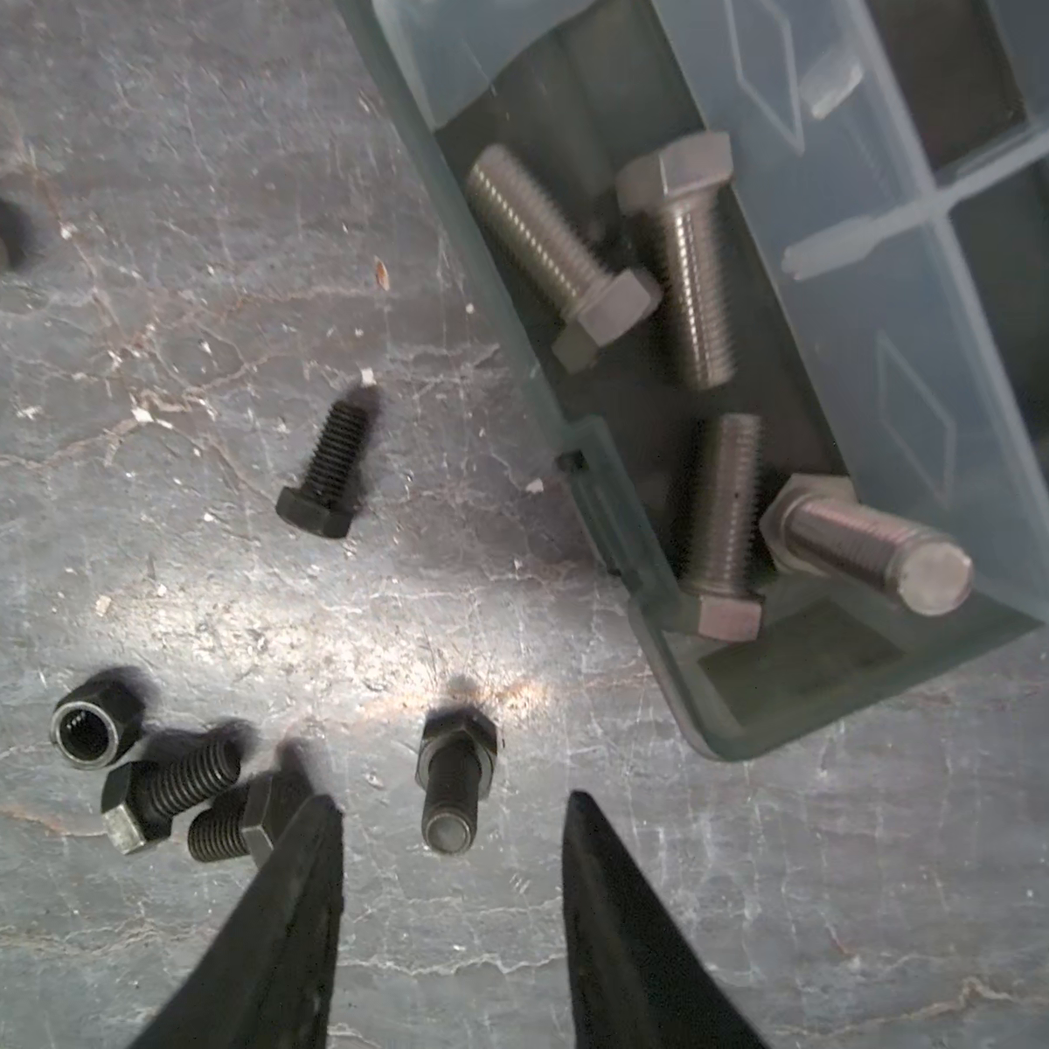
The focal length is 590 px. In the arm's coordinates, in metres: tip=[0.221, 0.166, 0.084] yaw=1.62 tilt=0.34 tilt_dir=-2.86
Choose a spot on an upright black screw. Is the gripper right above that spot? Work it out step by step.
Upright black screw: pixel (451, 771)
Spot straight below the gripper: (468, 653)
Error right in the image: about -0.003 m
Error up in the image: about -0.023 m
Image right, in the arm's axes = (cos(yaw), sin(yaw)) = (cos(1.62), sin(1.62)) = (-0.049, 0.999)
Image up, in the arm's axes = (-sin(yaw), cos(yaw)) = (-0.999, -0.049)
Move = error right * image right + error up * image up = -0.003 * (-0.049, 0.999) + (-0.023) * (-0.999, -0.049) = (0.023, -0.002) m
New position = tip + move = (0.221, 0.166) + (0.023, -0.002) = (0.244, 0.164) m
Length of the move = sqrt(0.023^2 + (-0.002)^2) = 0.023 m
Lined up (within 0.02 m)? 0.023 >= 0.02, so no
